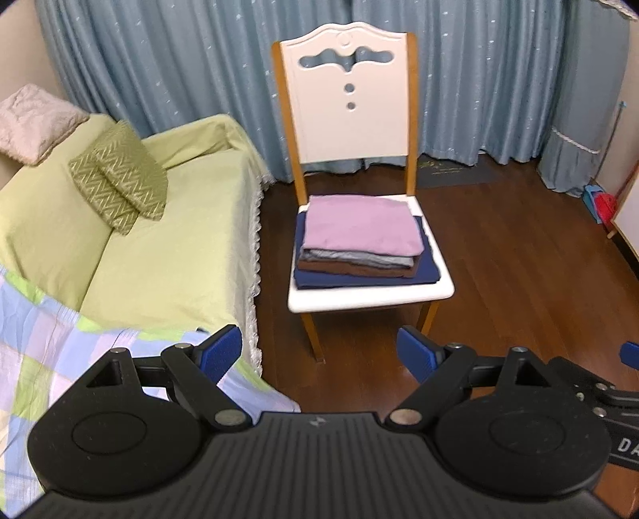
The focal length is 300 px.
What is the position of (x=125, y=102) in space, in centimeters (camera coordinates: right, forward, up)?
(-99.7, 112.8, 81.5)

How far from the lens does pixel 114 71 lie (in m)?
0.983

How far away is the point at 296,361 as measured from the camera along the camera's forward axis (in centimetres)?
104.0

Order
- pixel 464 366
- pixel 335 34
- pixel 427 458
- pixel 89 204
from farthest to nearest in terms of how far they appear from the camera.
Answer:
pixel 89 204
pixel 335 34
pixel 464 366
pixel 427 458

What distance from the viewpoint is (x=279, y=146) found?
1501 millimetres

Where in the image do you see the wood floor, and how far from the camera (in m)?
[499, 280], 1.151 m

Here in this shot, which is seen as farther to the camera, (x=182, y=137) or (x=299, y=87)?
(x=182, y=137)

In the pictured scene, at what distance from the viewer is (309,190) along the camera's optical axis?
1665 millimetres

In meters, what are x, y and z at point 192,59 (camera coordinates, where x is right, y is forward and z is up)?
(-0.613, 1.095, 0.963)

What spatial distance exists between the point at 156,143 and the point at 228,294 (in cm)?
91.4

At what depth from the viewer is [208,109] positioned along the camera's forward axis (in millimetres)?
1317

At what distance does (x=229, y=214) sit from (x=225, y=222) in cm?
5.1

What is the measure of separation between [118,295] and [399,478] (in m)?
1.001

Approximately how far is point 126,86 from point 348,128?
1.207 m

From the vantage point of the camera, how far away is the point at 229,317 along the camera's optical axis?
774 millimetres

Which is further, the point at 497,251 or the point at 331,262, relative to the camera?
the point at 497,251

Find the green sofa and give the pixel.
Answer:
(168, 248)

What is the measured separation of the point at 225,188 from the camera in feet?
3.585

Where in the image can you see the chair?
(352, 120)

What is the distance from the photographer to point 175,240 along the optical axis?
0.926 metres
